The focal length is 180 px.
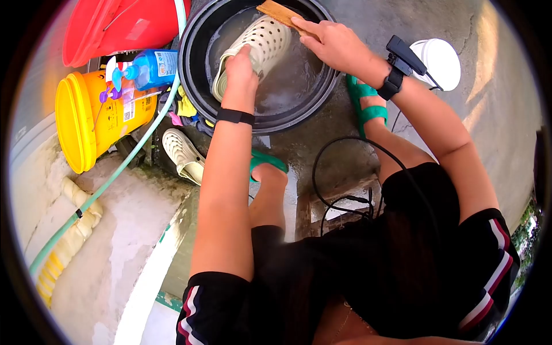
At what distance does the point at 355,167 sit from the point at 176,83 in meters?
0.704

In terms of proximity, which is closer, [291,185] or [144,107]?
[144,107]

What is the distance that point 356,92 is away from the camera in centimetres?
48.1

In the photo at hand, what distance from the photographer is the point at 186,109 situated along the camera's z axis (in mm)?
441

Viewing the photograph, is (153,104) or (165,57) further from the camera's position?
(153,104)

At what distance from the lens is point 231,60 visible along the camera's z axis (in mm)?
306

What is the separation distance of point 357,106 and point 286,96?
264 mm

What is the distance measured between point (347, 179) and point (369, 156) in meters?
0.142

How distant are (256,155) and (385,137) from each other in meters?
0.431

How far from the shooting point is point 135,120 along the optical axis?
1.486 ft

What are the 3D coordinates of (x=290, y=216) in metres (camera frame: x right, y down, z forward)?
(0.049, 0.218, 0.831)

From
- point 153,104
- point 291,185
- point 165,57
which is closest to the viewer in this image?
point 165,57

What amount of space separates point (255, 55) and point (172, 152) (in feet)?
1.591

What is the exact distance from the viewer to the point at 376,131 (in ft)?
1.446

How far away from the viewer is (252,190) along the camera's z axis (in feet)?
2.469

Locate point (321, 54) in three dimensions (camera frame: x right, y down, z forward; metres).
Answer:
(0.066, -0.185, 0.232)

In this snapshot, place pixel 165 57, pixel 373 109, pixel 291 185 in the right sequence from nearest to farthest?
1. pixel 165 57
2. pixel 373 109
3. pixel 291 185

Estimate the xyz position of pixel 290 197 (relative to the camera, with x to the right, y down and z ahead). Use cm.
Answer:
(4.7, 11.6, 77.9)

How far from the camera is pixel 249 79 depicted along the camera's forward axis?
308 mm

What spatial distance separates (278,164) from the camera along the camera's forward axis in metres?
0.689

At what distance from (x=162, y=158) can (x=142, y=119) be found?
24.4cm

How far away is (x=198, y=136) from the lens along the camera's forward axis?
0.636m

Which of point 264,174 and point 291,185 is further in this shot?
point 291,185
